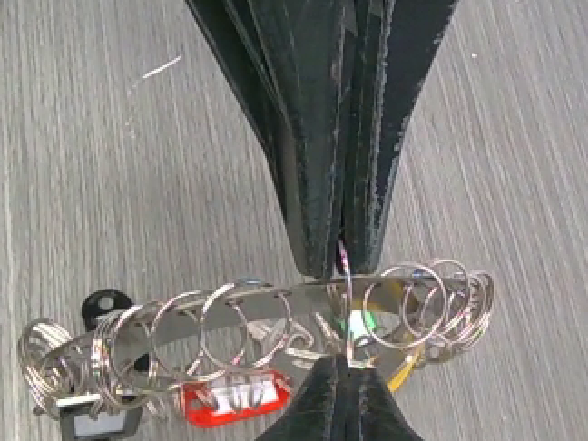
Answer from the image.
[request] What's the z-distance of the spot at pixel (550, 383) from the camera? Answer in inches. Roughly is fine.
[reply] 14 inches
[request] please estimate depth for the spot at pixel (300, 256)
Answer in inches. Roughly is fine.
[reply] 6 inches
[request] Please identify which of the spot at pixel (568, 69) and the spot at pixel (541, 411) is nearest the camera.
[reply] The spot at pixel (541, 411)
